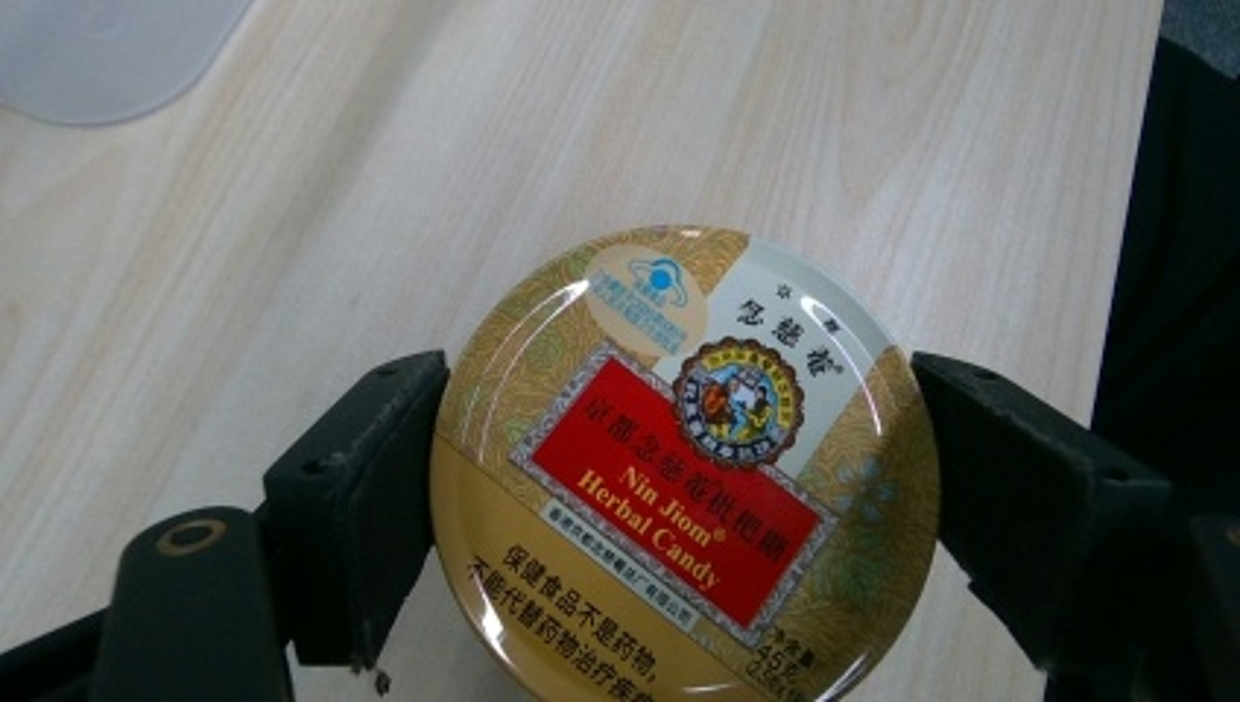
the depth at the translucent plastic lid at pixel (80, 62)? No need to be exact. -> 15 cm
